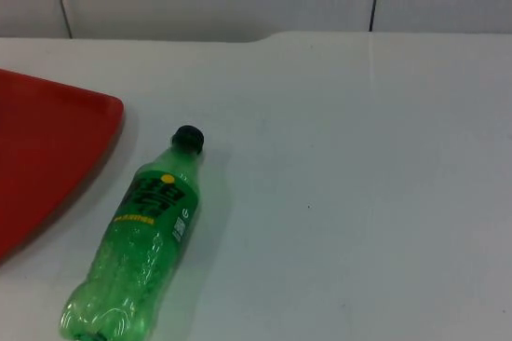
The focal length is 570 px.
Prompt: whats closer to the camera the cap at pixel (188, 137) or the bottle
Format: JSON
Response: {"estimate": "bottle"}

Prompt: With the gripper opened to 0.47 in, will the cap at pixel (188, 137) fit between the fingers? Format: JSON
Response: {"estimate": false}

